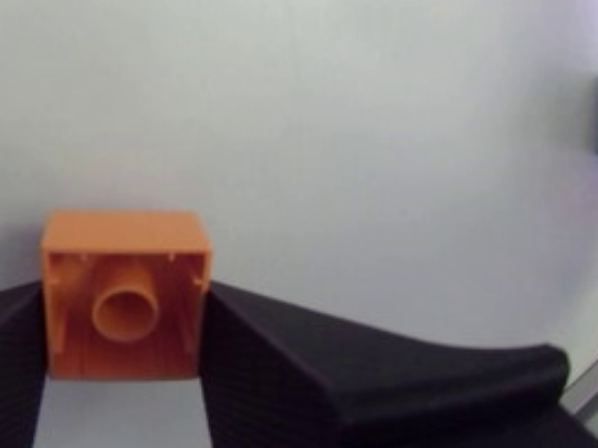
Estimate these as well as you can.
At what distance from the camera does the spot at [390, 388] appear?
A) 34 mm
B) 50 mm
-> B
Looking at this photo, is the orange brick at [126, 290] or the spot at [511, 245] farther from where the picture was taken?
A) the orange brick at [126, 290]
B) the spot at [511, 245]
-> B
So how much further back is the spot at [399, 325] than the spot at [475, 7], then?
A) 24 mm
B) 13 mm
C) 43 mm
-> A
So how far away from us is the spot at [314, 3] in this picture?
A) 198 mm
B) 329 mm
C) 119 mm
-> C
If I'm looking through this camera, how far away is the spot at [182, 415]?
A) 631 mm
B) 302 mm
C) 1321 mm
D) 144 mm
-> D
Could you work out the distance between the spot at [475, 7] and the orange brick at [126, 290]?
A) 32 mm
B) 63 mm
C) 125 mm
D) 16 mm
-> C
